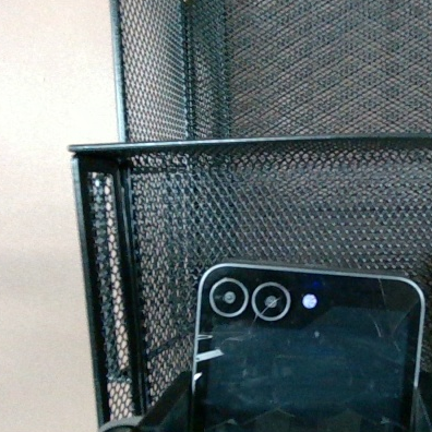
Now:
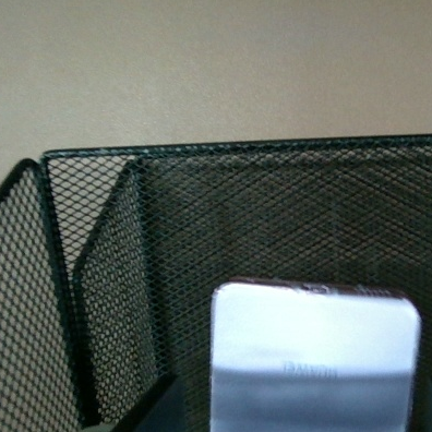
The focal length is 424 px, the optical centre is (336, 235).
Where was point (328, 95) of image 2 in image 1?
out of view
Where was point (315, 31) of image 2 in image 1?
out of view
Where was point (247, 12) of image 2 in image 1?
out of view
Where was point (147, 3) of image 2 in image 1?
out of view
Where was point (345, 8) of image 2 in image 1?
out of view
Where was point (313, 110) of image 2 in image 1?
out of view
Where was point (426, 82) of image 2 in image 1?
out of view
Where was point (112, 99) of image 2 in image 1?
out of view
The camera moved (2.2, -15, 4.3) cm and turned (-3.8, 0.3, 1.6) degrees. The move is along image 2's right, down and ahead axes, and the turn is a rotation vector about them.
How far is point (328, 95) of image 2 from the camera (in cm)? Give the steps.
In image 1: out of view, so can't triangulate
Estimated depth: about 21.6 cm
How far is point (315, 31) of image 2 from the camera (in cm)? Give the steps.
In image 1: out of view, so can't triangulate
Estimated depth: about 21.2 cm
